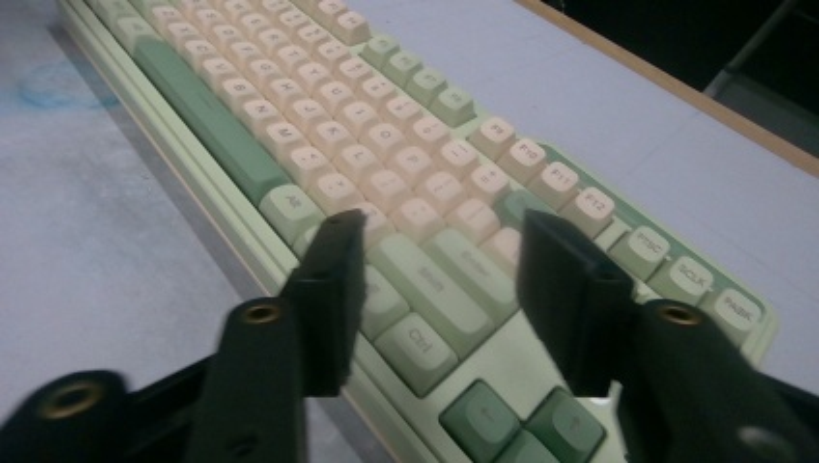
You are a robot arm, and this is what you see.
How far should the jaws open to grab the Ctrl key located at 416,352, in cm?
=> Close to 2.1 cm.
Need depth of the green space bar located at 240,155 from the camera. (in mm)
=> The depth is 168 mm.
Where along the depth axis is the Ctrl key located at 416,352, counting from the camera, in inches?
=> The Ctrl key located at 416,352 sits about 5.1 in away.
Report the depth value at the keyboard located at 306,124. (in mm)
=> The keyboard located at 306,124 sits about 189 mm away.
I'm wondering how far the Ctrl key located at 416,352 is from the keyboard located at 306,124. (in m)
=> 0.115 m or so.
